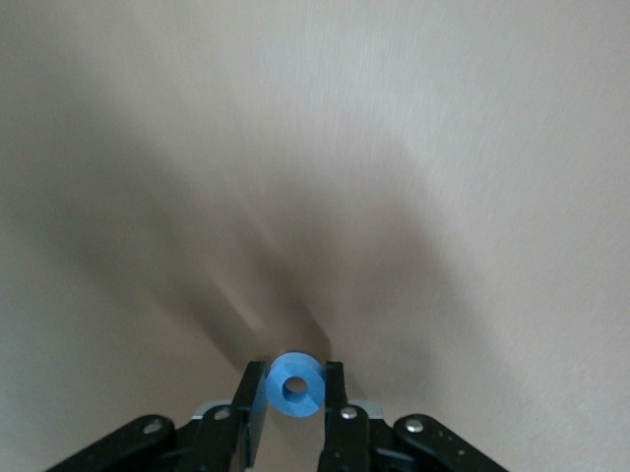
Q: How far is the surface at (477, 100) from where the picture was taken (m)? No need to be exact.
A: 0.14 meters.
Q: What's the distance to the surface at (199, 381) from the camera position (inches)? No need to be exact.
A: 7 inches.
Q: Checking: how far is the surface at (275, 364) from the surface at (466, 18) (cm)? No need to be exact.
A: 15 centimeters.
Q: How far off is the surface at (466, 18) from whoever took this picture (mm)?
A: 136 millimeters.
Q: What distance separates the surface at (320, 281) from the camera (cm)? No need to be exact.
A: 16 centimeters.
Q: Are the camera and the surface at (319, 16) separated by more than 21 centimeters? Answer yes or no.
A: No.
